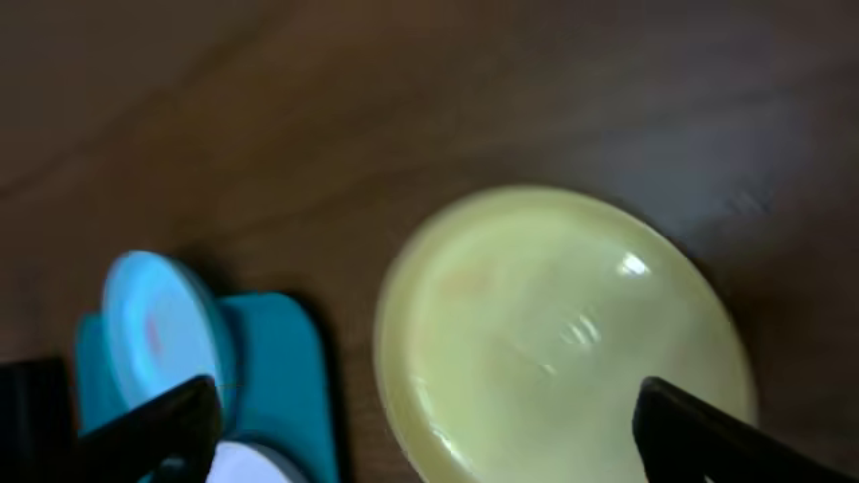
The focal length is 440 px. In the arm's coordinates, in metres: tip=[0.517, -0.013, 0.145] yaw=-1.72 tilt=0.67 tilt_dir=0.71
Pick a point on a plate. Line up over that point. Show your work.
Plate: at (557, 334)
Spot straight below the gripper: (573, 309)
Error right in the image ≈ -0.008 m
Error up in the image ≈ -0.014 m
Image right, in the arm's axes = (cos(yaw), sin(yaw)) = (cos(-1.72), sin(-1.72)) = (-0.149, -0.989)
Image up, in the arm's axes = (-sin(yaw), cos(yaw)) = (0.989, -0.149)
Move = error right · image right + error up · image up = -0.008 · (-0.149, -0.989) + (-0.014) · (0.989, -0.149) = (-0.013, 0.010) m
Target = tip + move = (0.517, -0.013) + (-0.013, 0.010) = (0.504, -0.003) m
Distance to move = √((-0.013)² + 0.010²) = 0.016 m
Lined up before moving (within 0.02 m)? 0.016 < 0.02, so yes
